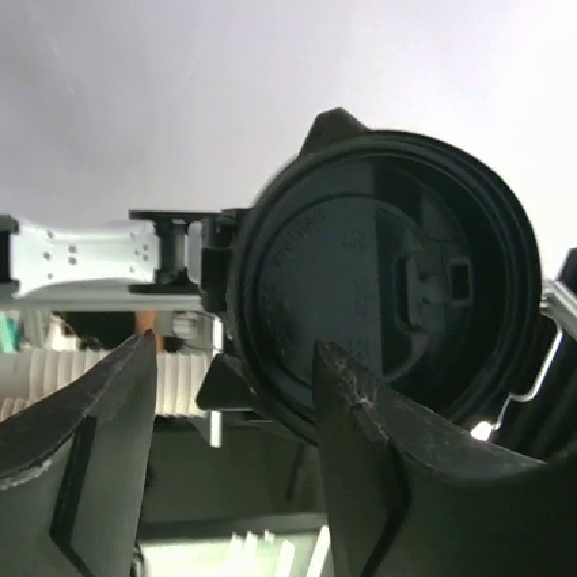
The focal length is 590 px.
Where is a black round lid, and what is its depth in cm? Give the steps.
Position in the image: (387, 265)
Endpoints: (227, 299), (538, 261)
Size in pixels = sqrt((538 - 227)^2 + (299 - 261)^2) = 313 px
Real size ≈ 8.8 cm
Depth = focal length * real size / size in pixels = 590 * 8.8 / 313 = 16.6 cm
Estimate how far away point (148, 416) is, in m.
0.140
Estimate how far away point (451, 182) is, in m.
0.166
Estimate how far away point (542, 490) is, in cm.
4.2
